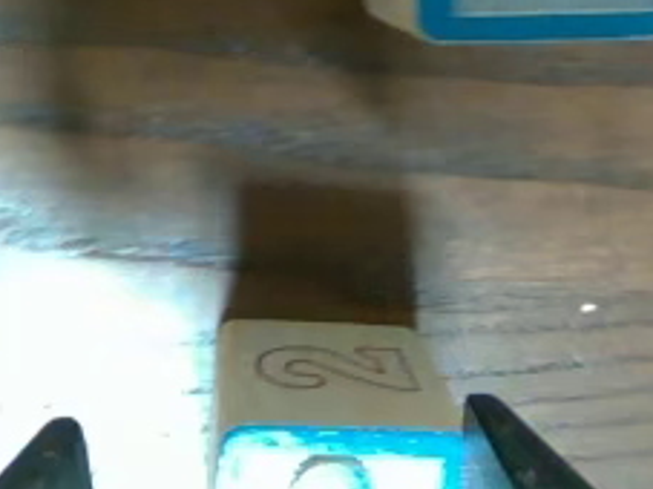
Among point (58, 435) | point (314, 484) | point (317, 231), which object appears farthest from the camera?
point (317, 231)

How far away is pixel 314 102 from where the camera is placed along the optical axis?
0.13m

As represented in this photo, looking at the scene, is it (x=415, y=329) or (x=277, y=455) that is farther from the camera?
(x=415, y=329)

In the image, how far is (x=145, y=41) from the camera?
121 mm

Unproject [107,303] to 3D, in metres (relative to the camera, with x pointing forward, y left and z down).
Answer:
(0.132, 0.031, 0.008)

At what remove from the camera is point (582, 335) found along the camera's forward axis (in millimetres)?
144

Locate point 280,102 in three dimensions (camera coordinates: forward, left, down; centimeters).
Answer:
(12.6, 0.6, -1.9)

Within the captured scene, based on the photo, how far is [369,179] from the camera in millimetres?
131

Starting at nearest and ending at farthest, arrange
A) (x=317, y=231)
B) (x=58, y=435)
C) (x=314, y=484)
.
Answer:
(x=58, y=435)
(x=314, y=484)
(x=317, y=231)

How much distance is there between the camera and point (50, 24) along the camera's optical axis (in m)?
0.12

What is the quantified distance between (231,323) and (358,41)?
43mm

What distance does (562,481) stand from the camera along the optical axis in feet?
0.26

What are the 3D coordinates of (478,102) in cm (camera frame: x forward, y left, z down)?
(13.0, -2.1, -2.0)

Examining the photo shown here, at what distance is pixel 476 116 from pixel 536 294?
0.094 ft

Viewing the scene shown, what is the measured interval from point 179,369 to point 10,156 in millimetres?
39

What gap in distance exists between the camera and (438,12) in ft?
0.31

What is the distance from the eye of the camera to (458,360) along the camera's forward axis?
142 millimetres

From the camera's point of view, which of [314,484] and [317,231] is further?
[317,231]

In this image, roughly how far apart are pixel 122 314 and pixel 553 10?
0.07 metres

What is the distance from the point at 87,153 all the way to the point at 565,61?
67 mm

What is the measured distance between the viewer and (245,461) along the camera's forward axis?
0.11 metres

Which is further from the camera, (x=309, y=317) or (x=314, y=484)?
(x=309, y=317)
